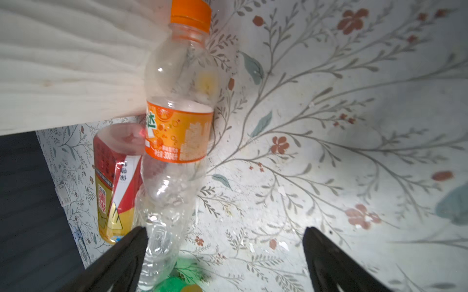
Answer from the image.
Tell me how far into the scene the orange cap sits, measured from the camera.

Approx. 11.5 cm.

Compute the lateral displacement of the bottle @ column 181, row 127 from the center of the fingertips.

3.2 cm to the left.

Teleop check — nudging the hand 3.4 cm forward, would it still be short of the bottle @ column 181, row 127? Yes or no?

Yes.

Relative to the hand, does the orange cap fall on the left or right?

Left.

